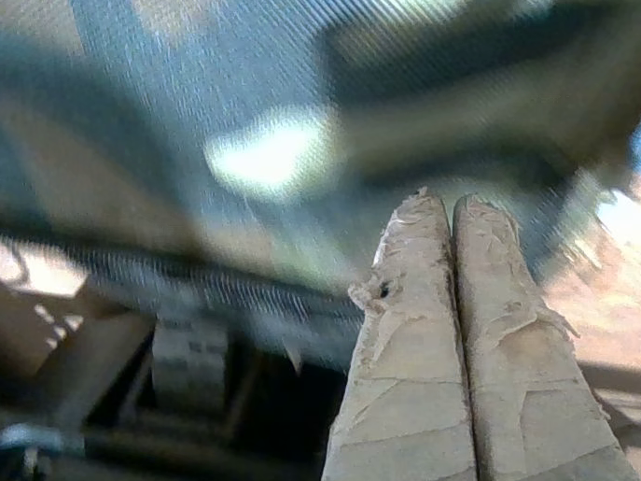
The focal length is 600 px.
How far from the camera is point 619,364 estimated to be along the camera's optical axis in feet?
1.516

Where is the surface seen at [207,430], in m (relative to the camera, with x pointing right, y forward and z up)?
(-0.066, 0.367, -0.113)

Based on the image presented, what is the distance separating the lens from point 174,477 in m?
0.340

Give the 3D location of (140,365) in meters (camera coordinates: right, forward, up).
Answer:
(-0.125, 0.439, -0.088)

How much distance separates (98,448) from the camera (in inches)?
14.19

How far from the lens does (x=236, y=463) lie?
1.115 feet

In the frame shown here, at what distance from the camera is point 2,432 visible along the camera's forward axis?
382 mm

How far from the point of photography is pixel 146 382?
418 millimetres

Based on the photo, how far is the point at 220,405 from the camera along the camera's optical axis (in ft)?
1.234

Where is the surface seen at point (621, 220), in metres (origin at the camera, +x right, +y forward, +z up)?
(0.182, 0.345, 0.012)

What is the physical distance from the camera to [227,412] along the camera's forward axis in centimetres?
37.5

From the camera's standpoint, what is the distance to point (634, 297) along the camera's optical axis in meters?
0.395
